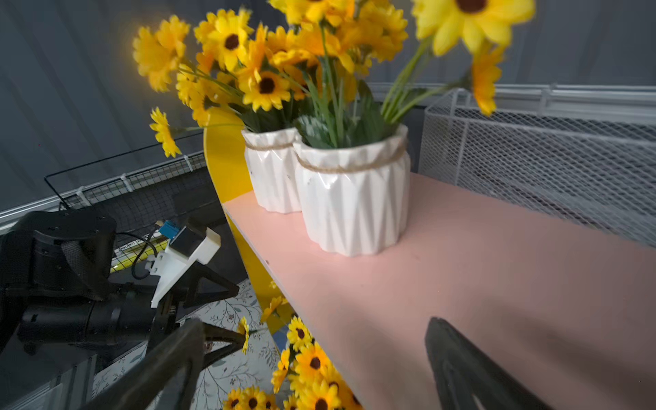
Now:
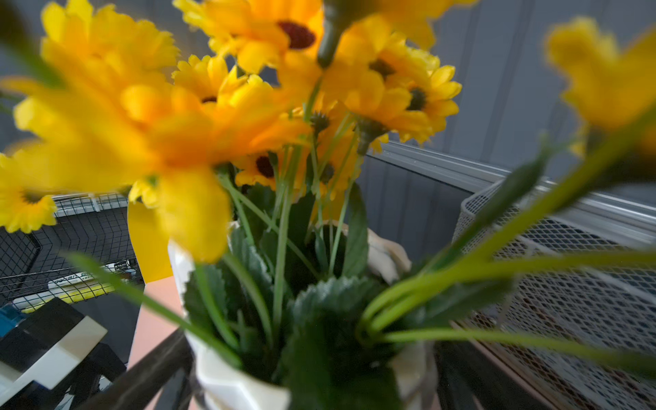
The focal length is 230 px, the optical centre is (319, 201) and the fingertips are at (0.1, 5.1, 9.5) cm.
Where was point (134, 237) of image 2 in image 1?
[210, 173]
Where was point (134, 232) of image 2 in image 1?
[212, 165]
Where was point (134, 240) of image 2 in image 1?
[210, 174]
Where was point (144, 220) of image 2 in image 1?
[224, 154]
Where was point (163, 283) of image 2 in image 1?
[242, 199]
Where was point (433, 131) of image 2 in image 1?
[396, 50]
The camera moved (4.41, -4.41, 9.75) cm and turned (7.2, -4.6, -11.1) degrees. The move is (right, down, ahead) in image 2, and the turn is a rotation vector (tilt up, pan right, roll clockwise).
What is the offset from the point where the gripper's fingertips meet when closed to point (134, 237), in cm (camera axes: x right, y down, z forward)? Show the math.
Match in image 1: (210, 173)
Lens distortion: small
Without the rotation = (210, 173) rotated by (-7.2, 4.6, 11.1) degrees = (237, 185)
Parallax in x = 237 − 134 = 103 px
Pixels from centre = 237 − 319 = -82 px
Depth = (focal length × move right − pixels from centre × move ahead) ÷ parallax = (230 × 4.41 − (-82) × 9.75) ÷ 103 = (1014.3 − (-799.5)) ÷ 103 = 1813.8 ÷ 103 = 17.6 cm
Right of the camera ≈ -14.1 cm
Down from the camera ≈ 2.6 cm
From the fingertips = (right, down, depth) − fingertips = (-14.1, 2.6, 17.6) − (0.1, 5.1, 9.5) = (-14.2, -2.5, 8.1) cm
If I closed now, would that point be between the fingertips? no
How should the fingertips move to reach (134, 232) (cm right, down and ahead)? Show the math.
Match in image 1: (212, 165)
Lens distortion: small
Without the rotation = (212, 165) rotated by (-7.2, 4.6, 11.1) degrees = (241, 178)
Parallax in x = 241 − 134 = 107 px
Pixels from centre = 241 − 319 = -78 px
Depth = (focal length × move right − pixels from centre × move ahead) ÷ parallax = (230 × 4.41 − (-78) × 9.75) ÷ 107 = (1014.3 − (-760.5)) ÷ 107 = 1774.8 ÷ 107 = 16.6 cm
Right of the camera = (x − centre x) × depth ÷ focal length = (134 − 319) × 16.6 ÷ 230 = -13.4 cm
Down from the camera = (y − centre y) × depth ÷ focal length = (232 − 201) × 16.6 ÷ 230 = 2.2 cm
From the fingertips = (right, down, depth) − fingertips = (-13.4, 2.2, 16.6) − (0.1, 5.1, 9.5) = (-13.5, -2.9, 7.1) cm
If I closed now, would that point be between the fingertips? no
